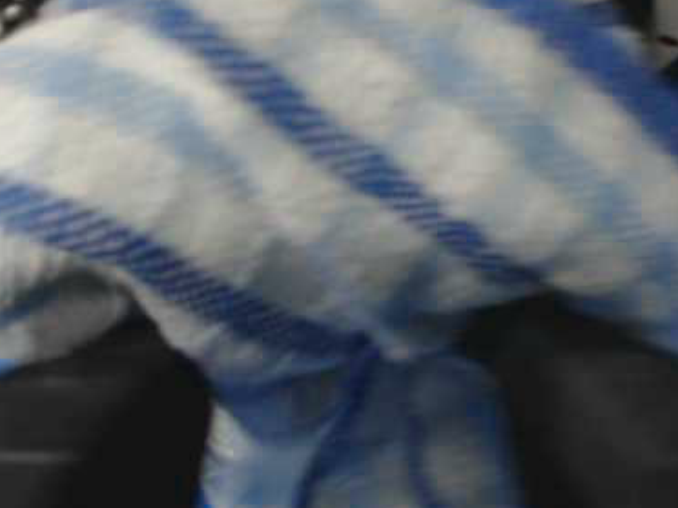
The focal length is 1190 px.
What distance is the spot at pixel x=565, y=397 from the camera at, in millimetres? ~111 mm
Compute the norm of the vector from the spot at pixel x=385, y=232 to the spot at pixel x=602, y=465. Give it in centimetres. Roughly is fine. ~3 cm
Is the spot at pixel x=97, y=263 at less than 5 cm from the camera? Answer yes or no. no
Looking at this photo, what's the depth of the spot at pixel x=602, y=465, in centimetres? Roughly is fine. ~10 cm
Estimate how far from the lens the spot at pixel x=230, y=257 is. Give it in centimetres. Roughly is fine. ~11 cm
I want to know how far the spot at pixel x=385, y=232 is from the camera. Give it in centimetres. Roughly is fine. ~11 cm
